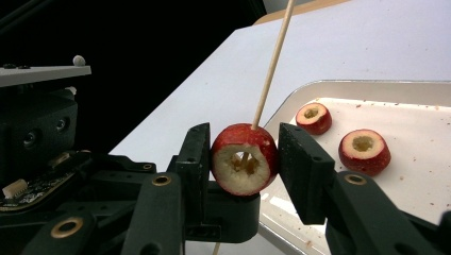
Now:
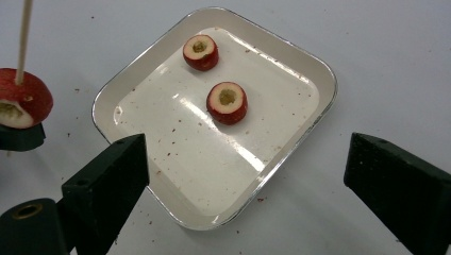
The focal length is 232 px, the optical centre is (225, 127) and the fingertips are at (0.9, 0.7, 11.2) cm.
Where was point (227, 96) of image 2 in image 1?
[360, 145]
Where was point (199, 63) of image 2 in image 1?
[316, 126]
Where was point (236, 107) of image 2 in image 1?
[379, 150]
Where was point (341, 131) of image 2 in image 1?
out of view
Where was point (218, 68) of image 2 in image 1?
[334, 128]
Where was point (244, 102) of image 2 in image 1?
[384, 144]
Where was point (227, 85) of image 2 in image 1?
[356, 133]
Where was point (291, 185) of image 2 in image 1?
out of view
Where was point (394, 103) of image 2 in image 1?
out of view
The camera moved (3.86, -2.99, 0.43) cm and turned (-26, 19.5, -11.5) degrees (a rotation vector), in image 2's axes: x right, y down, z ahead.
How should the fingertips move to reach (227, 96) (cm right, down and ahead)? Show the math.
Match in image 1: (360, 145)
Lens distortion: small
Without the rotation = (360, 145) rotated by (26, -19.5, 11.5) degrees = (277, 58)
Parallax in x = 277 - 227 = 50 px
Pixels from centre = 277 - 225 = 52 px
Depth = (focal length * move right - pixels from centre * move ahead) / parallax = (232 * 3.86 - 52 * 0.43) / 50 = (895.52 - 22.36) / 50 = 873.16 / 50 = 17.5 cm
Right of the camera = (x - centre x) * depth / focal length = (227 - 225) * 17.5 / 232 = 0.2 cm
Down from the camera = (y - centre y) * depth / focal length = (96 - 127) * 17.5 / 232 = -2.3 cm
Offset = (right, down, depth) - fingertips = (0.2, -2.3, 17.5) - (0.9, 0.7, 11.2) = (-0.7, -3.0, 6.3) cm
Between the fingers? no
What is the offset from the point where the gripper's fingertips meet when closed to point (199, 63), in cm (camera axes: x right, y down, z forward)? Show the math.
Match in image 1: (316, 126)
Lens distortion: small
Without the rotation = (316, 126) rotated by (26, -19.5, 11.5) degrees = (246, 28)
Parallax in x = 246 - 199 = 47 px
Pixels from centre = 246 - 225 = 21 px
Depth = (focal length * move right - pixels from centre * move ahead) / parallax = (232 * 3.86 - 21 * 0.43) / 47 = (895.52 - 9.03) / 47 = 886.49 / 47 = 18.9 cm
Right of the camera = (x - centre x) * depth / focal length = (199 - 225) * 18.9 / 232 = -2.1 cm
Down from the camera = (y - centre y) * depth / focal length = (63 - 127) * 18.9 / 232 = -5.2 cm
Offset = (right, down, depth) - fingertips = (-2.1, -5.2, 18.9) - (0.9, 0.7, 11.2) = (-3.0, -5.9, 7.7) cm
Between the fingers? no
